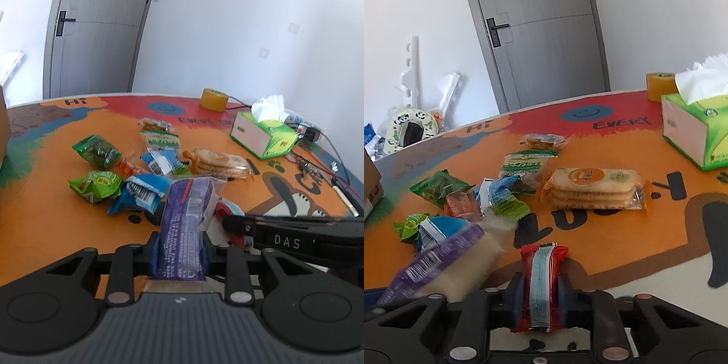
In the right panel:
what's the real distance the biscuits at 594,193 to the tissue box at 720,134
Answer: 145 millimetres.
What is the true length of the biscuits at 594,193, not its size in pixels?
Answer: 88 millimetres.
Which is nearer in depth, the red pack at 541,283 or the biscuits at 594,193?
Answer: The red pack.
